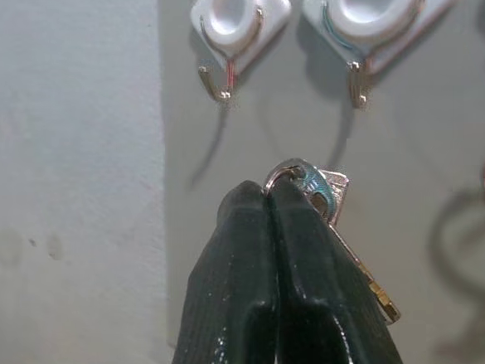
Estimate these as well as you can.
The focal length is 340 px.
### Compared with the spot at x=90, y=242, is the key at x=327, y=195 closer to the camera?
yes

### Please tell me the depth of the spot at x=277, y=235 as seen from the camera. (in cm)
7.2

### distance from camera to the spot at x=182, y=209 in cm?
20.1

